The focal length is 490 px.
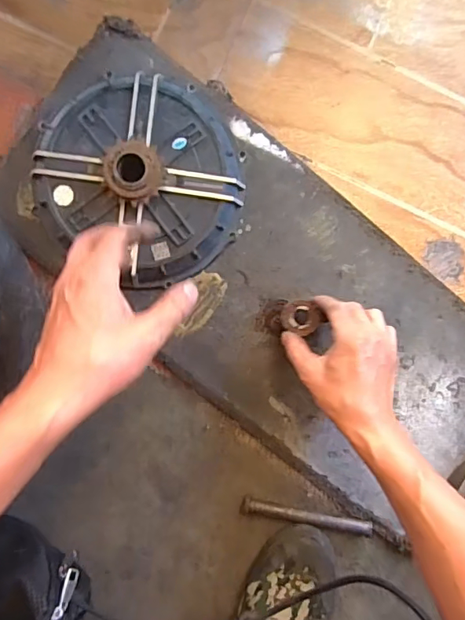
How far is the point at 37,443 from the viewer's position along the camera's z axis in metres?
0.28

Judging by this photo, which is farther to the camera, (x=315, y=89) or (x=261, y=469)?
(x=315, y=89)

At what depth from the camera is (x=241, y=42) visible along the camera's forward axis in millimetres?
606

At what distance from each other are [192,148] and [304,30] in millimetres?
225

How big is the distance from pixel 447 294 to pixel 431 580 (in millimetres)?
296

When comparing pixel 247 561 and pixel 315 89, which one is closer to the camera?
pixel 247 561

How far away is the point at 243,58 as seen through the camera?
604 millimetres

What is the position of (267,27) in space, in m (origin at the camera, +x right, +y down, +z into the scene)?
(0.042, -0.326, 0.606)

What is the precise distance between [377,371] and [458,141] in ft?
1.11

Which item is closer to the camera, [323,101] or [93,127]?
[93,127]

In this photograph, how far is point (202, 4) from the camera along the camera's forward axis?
604mm

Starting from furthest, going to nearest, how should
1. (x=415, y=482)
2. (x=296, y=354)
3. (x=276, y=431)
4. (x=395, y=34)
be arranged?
1. (x=395, y=34)
2. (x=276, y=431)
3. (x=296, y=354)
4. (x=415, y=482)

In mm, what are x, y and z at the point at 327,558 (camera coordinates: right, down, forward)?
(103, 267, 505)

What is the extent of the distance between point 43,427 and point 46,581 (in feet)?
0.78

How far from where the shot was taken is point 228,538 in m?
0.54

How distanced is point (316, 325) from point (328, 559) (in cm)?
25.1

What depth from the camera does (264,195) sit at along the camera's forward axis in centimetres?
54.0

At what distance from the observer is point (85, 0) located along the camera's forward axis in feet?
1.99

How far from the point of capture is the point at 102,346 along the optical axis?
1.012 ft

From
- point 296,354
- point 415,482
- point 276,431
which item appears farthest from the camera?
point 276,431

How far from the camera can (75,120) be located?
1.672 ft

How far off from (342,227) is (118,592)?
1.571 ft

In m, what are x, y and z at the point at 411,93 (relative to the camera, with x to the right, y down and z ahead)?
(0.215, -0.255, 0.606)
